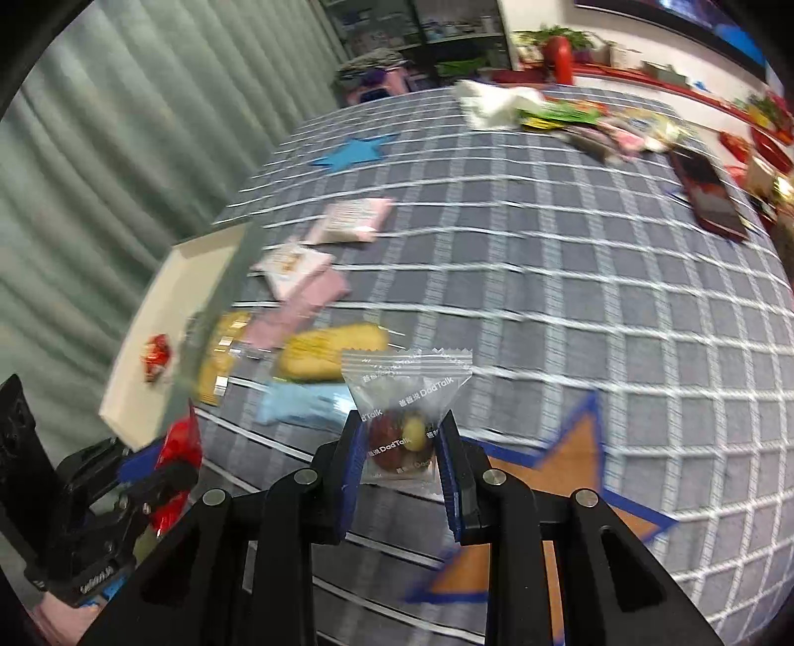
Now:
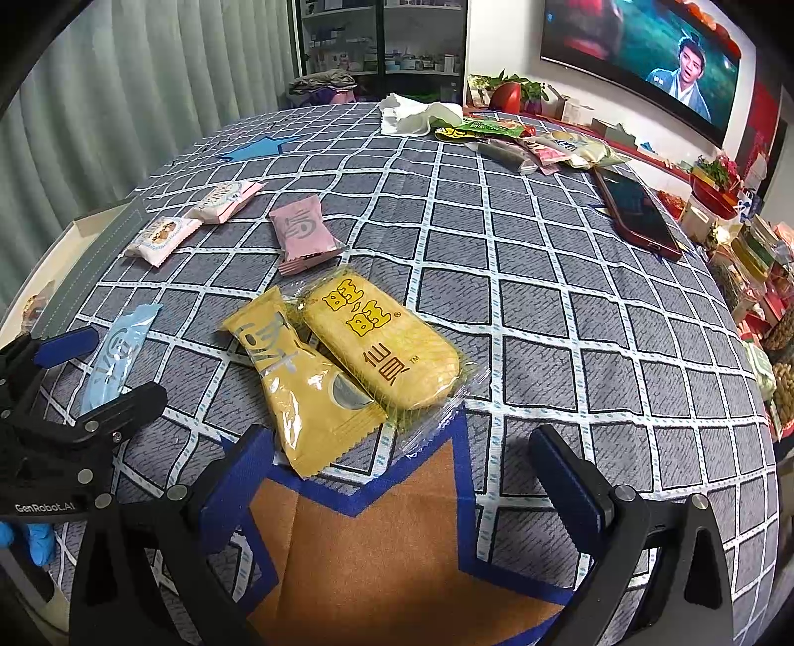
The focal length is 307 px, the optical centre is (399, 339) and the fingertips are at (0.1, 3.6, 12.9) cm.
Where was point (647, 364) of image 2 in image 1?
[720, 348]
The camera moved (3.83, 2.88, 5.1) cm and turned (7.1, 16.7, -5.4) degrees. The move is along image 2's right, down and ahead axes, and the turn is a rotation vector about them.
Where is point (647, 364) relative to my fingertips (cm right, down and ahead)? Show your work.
Same point in image 1: (720, 348)
Lens distortion: too large to triangulate
Depth by eye ≈ 12.8 cm
Right of the camera ≈ 13.7 cm
Down from the camera ≈ 1.4 cm
From the fingertips = (right, down, depth) - fingertips = (13.7, 1.4, 12.8) - (0.1, 3.6, 12.9) = (13.6, -2.2, -0.1) cm
Between the fingers? no
